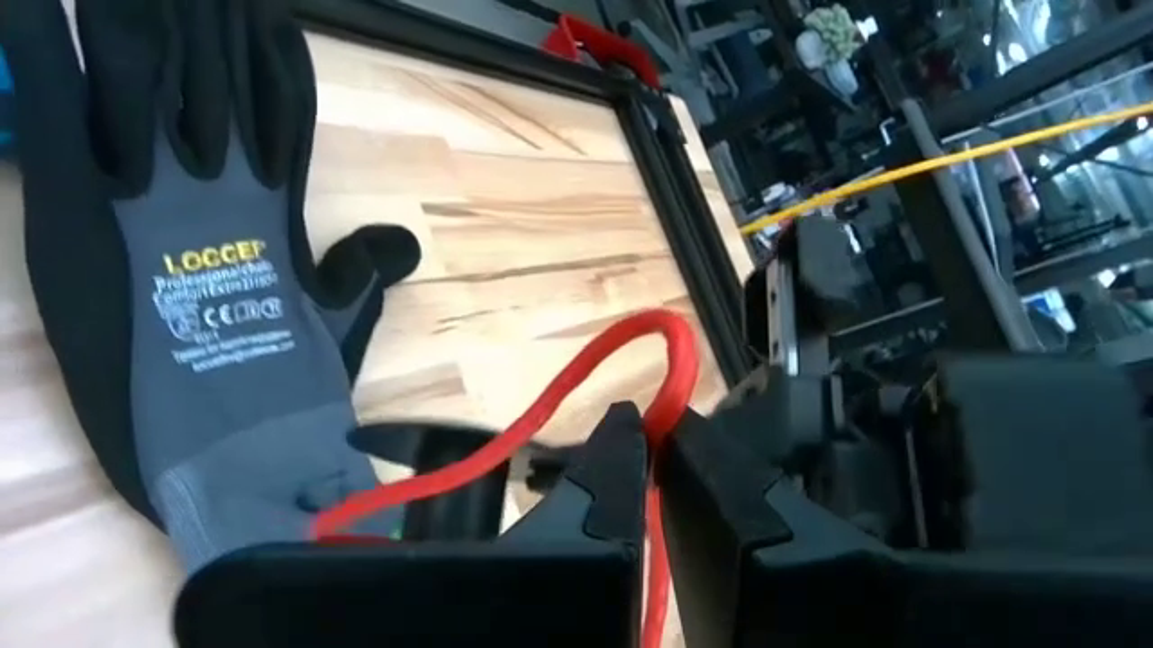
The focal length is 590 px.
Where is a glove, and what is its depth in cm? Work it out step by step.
Location: (209, 332)
Edges: (34, 292), (417, 245)
Apparent size = √((417 - 34)² + (292 - 245)²) = 386 px
Real size ≈ 14.0 cm
Distance = focal length × real size / apparent size = 590 × 14.0 / 386 = 21.4 cm
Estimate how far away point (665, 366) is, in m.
0.455
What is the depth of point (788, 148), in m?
2.831
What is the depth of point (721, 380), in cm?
51.5
